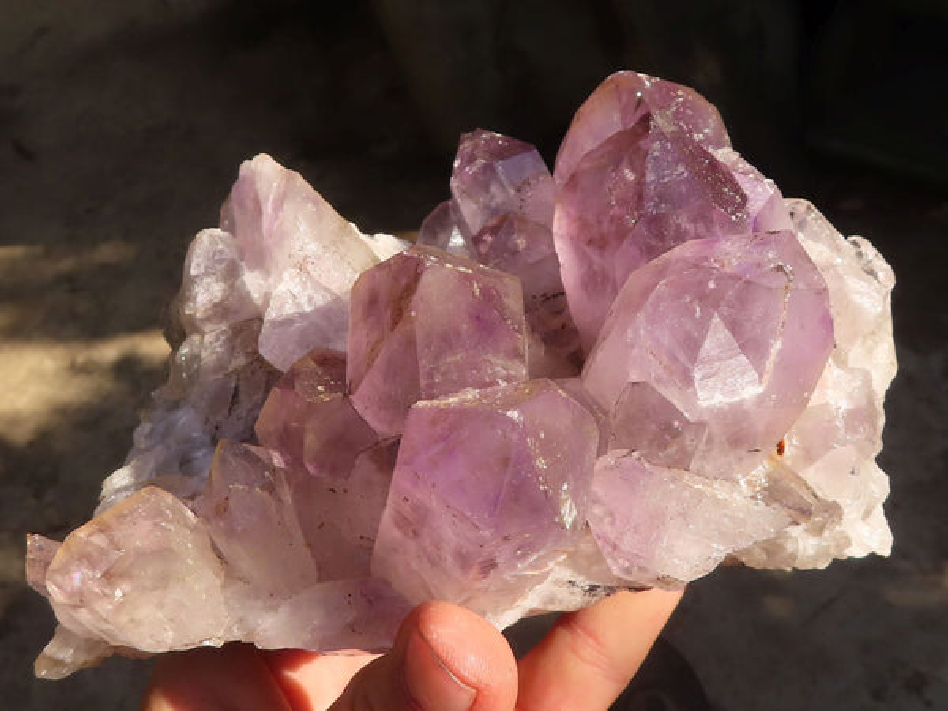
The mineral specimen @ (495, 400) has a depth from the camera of 10.6 in.
